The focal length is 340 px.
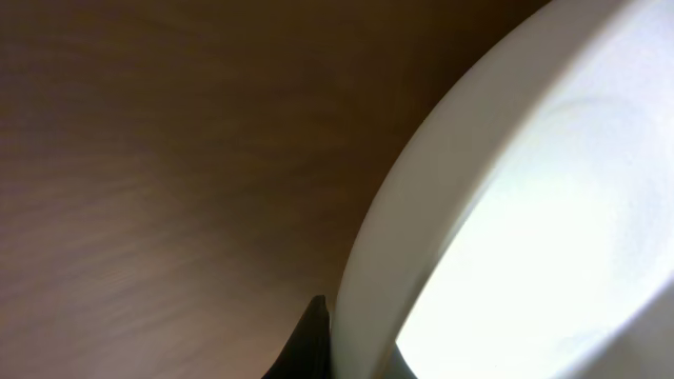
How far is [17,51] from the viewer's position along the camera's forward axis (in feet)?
0.375

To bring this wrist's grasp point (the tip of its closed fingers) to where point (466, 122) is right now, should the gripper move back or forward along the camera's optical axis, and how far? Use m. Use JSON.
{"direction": "back", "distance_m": 0.029}

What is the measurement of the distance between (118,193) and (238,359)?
0.092 m

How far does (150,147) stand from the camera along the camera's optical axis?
0.422 ft

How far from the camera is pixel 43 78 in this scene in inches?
4.62

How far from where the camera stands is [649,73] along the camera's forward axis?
0.108m

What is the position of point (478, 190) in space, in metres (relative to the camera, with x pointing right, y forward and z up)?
(0.024, 0.058, 0.000)

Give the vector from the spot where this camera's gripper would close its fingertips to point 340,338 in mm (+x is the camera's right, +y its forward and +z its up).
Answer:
(2, -25, 4)

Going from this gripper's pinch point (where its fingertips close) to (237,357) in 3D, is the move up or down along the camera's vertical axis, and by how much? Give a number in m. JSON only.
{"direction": "down", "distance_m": 0.044}

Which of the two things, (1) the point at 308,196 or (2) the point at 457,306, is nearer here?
(2) the point at 457,306

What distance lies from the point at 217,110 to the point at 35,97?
0.202ft

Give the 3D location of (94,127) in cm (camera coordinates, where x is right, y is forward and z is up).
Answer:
(-8.8, 12.4, 2.2)

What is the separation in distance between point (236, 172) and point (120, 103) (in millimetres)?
47

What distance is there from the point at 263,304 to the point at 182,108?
90 mm

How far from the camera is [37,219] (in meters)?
0.130

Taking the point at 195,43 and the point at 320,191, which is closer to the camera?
the point at 195,43

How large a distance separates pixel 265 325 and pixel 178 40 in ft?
0.404

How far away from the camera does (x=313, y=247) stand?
5.86 inches

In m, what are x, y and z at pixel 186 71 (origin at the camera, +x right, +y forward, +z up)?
(-0.053, 0.123, 0.043)

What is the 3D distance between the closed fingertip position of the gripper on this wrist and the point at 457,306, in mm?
51

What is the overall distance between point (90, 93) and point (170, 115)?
0.028 meters

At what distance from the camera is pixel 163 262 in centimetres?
14.1

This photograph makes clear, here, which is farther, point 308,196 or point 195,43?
point 308,196

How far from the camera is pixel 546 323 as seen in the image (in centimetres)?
13.9

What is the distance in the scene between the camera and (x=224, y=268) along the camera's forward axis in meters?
0.146
